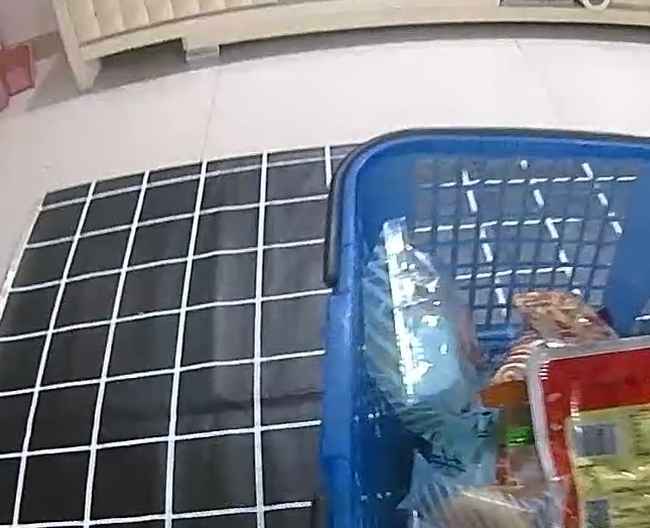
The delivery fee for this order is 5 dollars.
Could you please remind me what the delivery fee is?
The delivery fee is 5 dollars.

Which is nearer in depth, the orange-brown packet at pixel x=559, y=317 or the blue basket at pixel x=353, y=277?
The blue basket.

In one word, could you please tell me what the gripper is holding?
Nothing

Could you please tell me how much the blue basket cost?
I'm afraid the photo doesn't show how much the basket cost.

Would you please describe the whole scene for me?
A blue plastic basket with mesh sides holds several packaged items, including clear and light blue wrapping and a red and yellow packet. It is beside a black surface with a white grid pattern on a pale tiled floor. A cream-coloured piece of furniture stands in the background.

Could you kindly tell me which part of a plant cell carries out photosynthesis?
The chloroplast

